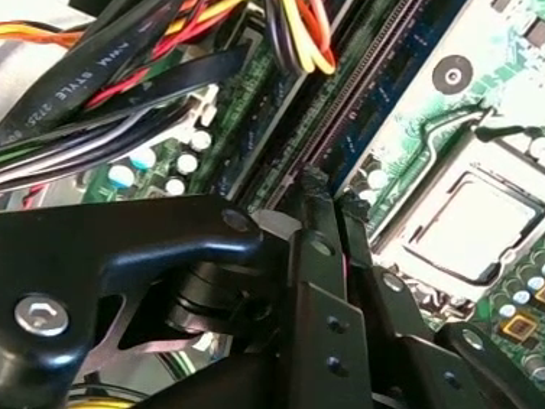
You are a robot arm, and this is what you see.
Farther one, point [19, 350] or point [461, 229]? Point [461, 229].
How far is point [360, 375] from me, looking through this camera? About 8.4 cm.
how far between point [299, 174] and point [19, 350] About 11.8 cm.
At what distance from the camera does point [223, 136] appear? About 17.2 cm.
Tell me how far into the scene point [299, 174] sits, measured from the camera. About 17.4 cm.
Point [526, 213] is less than 40 cm from camera, true? (yes/no) Yes.
Tell me the distance from the camera to point [116, 398]. About 20.3 cm.
How far are point [223, 136] and point [116, 398] from each other? About 10.4 cm.
